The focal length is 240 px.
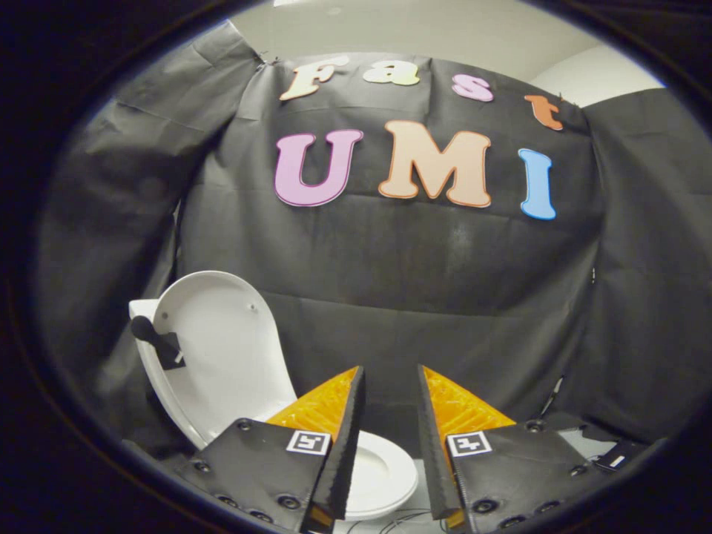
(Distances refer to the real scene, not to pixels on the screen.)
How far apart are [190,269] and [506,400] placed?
4.185 ft

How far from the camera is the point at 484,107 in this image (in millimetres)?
639

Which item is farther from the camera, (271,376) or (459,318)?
(459,318)

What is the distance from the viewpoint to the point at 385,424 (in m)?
0.704

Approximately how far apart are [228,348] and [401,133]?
2.747 ft

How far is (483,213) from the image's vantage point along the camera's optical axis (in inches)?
26.12

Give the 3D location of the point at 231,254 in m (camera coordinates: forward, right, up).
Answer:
(0.741, -0.422, 0.050)

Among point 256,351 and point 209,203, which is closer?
point 256,351

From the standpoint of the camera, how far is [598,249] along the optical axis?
2.032ft

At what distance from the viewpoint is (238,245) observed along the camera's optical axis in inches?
29.38

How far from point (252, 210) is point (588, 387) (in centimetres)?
150.7

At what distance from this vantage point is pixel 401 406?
2.296 feet

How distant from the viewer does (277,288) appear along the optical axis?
750 millimetres

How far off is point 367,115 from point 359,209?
1.293ft

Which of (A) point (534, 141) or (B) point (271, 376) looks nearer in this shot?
(B) point (271, 376)

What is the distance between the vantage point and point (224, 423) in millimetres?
364

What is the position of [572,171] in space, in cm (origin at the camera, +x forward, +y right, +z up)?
(60.9, 83.8, 46.9)

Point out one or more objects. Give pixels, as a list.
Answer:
- dark knob (142, 328)
